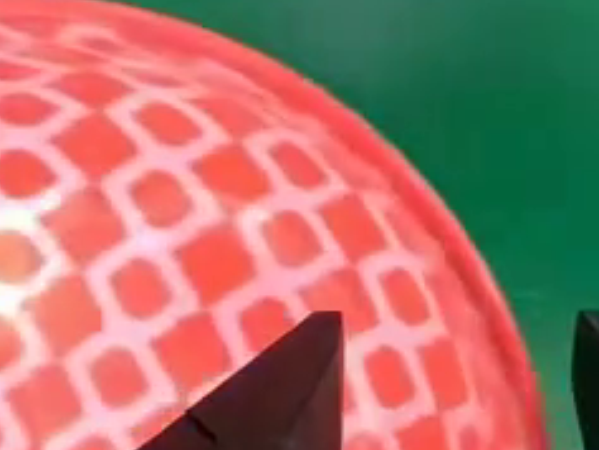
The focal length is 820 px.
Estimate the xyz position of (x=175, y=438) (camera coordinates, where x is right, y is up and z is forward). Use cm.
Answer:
(-1.0, -1.8, 7.2)

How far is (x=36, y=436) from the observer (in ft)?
0.549

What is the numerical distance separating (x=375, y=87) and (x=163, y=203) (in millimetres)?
45

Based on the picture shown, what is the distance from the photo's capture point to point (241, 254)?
0.156 metres

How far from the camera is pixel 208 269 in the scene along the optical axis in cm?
15.8

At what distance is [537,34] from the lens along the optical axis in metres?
0.144

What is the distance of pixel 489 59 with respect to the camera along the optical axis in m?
0.146

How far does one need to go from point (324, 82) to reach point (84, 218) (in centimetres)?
5.2

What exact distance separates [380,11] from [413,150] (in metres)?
0.026

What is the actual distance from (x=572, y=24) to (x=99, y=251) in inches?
3.83

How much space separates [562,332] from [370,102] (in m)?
0.056

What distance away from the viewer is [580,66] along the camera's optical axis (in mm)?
143

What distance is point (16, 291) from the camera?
0.165m

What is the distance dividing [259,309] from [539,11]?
0.075m

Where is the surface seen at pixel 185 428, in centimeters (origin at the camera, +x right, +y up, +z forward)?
(-1.0, -1.8, 7.4)

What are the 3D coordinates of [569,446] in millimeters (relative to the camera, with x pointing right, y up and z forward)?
(51, -42, 151)

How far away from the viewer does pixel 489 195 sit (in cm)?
14.9

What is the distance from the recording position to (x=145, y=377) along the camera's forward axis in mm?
163
